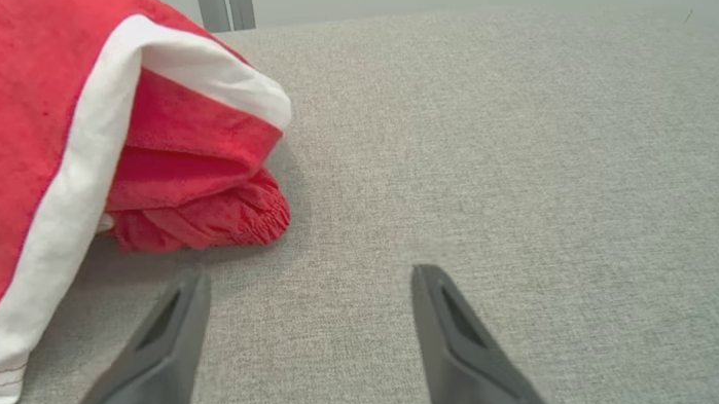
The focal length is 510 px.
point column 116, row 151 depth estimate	159 millimeters.
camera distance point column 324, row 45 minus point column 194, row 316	309 millimeters.
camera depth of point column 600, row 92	339 millimeters.
